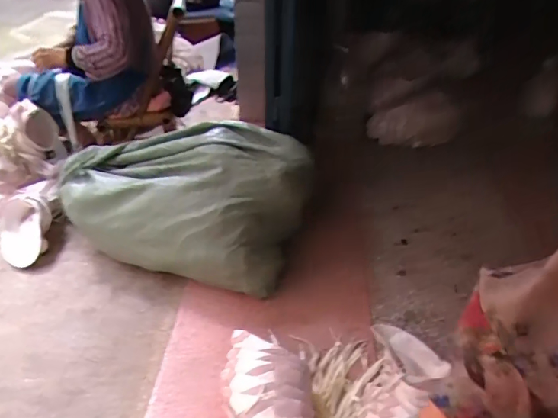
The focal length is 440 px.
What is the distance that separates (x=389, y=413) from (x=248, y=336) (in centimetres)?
31.9

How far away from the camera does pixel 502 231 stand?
1.532 m

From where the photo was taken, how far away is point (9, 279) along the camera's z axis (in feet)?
4.304

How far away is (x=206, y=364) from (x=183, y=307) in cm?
19.0

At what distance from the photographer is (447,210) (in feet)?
5.181

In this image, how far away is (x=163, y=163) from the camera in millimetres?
1240

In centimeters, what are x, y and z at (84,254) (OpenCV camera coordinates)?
(-62.4, 14.5, 140.4)

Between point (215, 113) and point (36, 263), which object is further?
point (215, 113)

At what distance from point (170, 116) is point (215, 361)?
999mm

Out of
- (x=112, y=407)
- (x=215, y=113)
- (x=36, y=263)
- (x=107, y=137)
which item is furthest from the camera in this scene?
(x=215, y=113)

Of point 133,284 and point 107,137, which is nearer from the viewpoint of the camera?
point 133,284

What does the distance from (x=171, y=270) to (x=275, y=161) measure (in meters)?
0.415

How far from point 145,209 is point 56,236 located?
1.751 ft

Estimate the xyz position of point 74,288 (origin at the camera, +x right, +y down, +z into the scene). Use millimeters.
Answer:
(-598, 233, 1281)

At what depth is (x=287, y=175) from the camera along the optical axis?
47.46 inches

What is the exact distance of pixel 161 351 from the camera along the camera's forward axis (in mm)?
1086

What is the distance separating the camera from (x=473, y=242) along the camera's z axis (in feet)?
4.843

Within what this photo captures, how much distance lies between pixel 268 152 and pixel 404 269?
53.8cm

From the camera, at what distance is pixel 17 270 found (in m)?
1.342

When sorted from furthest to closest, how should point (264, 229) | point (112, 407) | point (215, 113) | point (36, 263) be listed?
point (215, 113)
point (36, 263)
point (264, 229)
point (112, 407)

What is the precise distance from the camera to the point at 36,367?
41.57 inches

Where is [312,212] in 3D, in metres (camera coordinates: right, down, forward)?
(0.104, 0.011, 1.346)

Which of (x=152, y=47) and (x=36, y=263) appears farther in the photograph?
(x=152, y=47)
